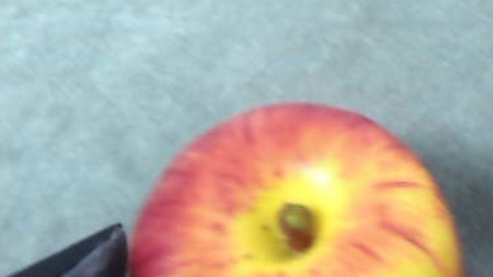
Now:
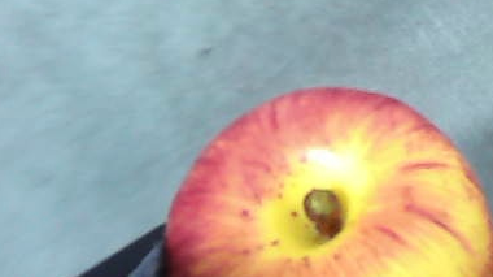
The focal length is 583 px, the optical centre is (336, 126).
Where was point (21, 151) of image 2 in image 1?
out of view
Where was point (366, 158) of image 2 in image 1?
moved
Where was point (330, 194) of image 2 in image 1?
moved
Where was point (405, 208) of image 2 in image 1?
moved
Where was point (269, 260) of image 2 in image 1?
moved
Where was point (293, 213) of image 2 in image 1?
moved
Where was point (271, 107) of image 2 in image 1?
moved
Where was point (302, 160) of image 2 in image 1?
moved
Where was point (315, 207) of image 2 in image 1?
moved
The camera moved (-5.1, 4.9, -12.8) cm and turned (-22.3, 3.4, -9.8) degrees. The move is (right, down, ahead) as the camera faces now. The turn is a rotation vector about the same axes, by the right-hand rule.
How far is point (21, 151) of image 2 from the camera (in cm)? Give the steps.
Match in image 1: out of view, so can't triangulate
Estimated depth ≈ 30.3 cm
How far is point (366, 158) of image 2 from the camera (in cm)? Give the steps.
Match in image 1: it moved, so can't triangulate
Estimated depth ≈ 11.3 cm
